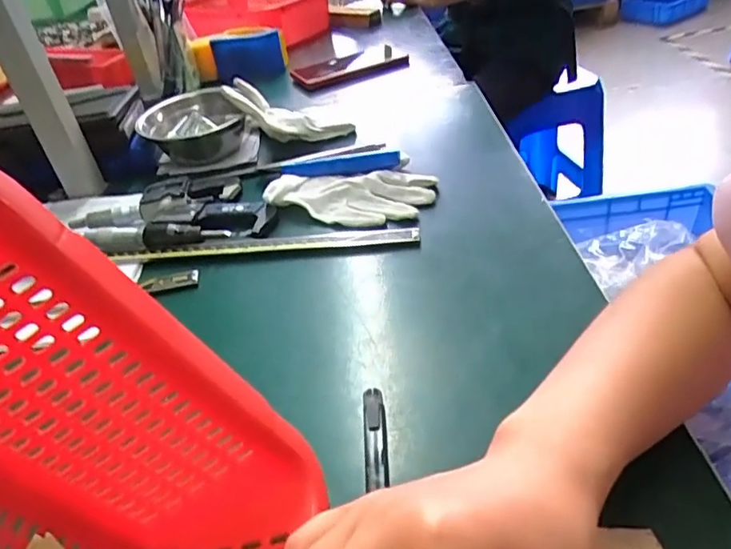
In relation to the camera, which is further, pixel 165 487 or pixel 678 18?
pixel 678 18

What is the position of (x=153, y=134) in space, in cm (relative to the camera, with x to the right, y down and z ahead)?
(-22.1, -14.6, 57.9)

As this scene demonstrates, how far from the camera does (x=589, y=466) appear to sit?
0.206 meters

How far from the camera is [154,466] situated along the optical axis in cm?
26.2

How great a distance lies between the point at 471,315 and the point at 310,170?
23.2 cm

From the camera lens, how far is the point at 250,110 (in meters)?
0.564

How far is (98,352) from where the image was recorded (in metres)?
0.221

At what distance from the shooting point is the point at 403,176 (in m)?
0.514

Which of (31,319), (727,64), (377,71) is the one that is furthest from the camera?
(727,64)

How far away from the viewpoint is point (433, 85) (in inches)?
29.37

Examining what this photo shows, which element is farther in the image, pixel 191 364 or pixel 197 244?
pixel 197 244

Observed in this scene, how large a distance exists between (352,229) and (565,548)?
0.333 metres

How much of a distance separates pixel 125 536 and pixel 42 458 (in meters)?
0.064

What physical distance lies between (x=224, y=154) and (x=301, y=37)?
435mm

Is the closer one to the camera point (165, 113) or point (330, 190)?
point (330, 190)

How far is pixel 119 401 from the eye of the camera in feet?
0.776

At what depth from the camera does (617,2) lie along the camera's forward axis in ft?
7.670

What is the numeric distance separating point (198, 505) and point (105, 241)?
11.66 inches

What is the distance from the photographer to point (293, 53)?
0.995 m

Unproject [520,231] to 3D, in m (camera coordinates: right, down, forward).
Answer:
(0.125, -0.035, 0.448)

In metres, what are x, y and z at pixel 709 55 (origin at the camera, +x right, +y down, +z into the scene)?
(1.367, -0.870, 2.212)

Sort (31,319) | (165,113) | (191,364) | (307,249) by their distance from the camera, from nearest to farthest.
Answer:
1. (31,319)
2. (191,364)
3. (307,249)
4. (165,113)

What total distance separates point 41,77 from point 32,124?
0.050m
